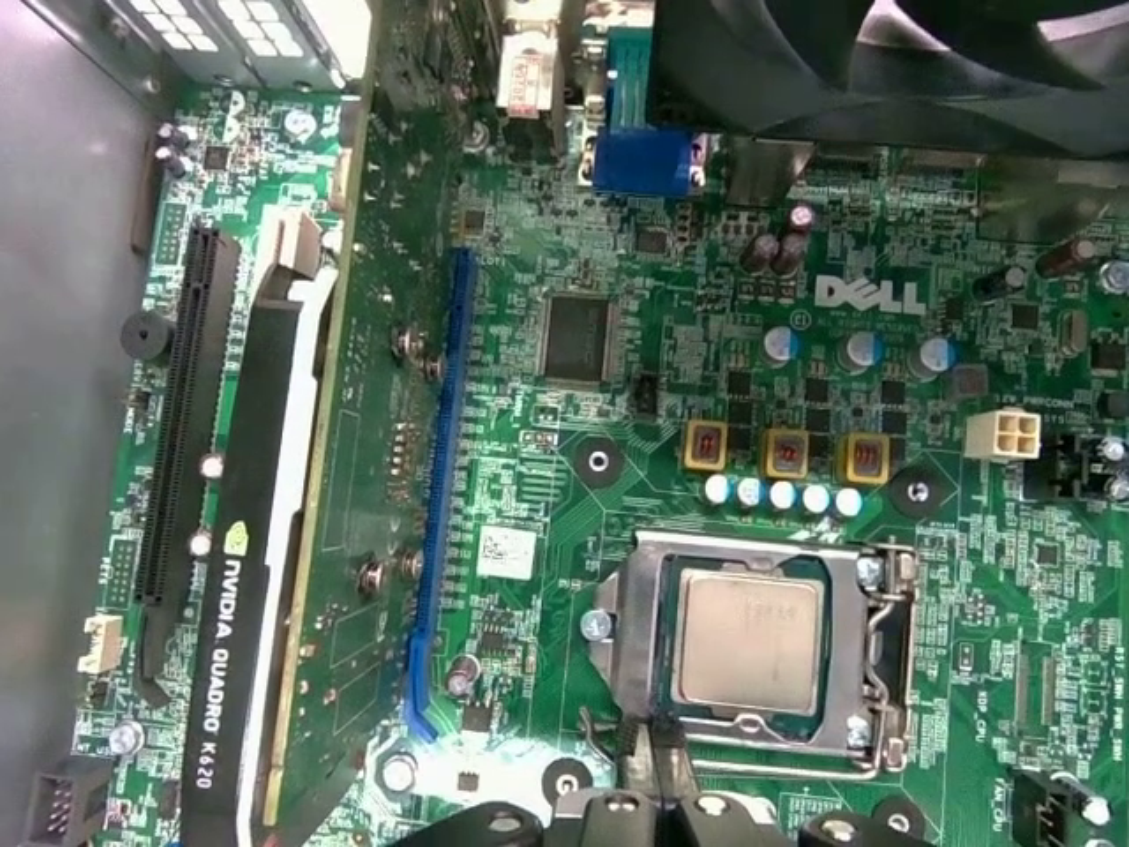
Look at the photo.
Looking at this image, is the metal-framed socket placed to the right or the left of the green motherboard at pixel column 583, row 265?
right

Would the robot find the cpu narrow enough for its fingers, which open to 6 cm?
yes

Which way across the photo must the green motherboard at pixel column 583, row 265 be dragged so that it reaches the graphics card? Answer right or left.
left

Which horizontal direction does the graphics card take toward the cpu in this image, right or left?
right

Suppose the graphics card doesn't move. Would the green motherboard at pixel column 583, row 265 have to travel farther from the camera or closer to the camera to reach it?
closer

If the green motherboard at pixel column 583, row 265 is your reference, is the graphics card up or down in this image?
down

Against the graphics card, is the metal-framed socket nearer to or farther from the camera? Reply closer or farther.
farther

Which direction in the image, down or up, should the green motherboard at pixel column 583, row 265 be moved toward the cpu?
down

